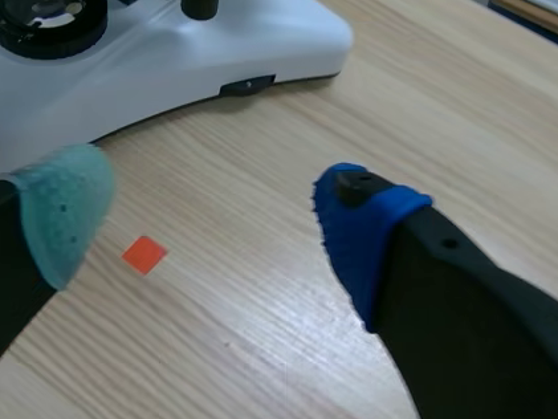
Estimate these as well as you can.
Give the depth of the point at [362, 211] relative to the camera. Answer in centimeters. 11.7 cm.
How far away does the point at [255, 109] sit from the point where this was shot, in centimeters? 37.5 cm.
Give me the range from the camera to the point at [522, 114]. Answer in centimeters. 43.6 cm.
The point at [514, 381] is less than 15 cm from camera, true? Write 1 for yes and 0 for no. 1
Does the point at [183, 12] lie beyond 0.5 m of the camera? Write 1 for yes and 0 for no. 0
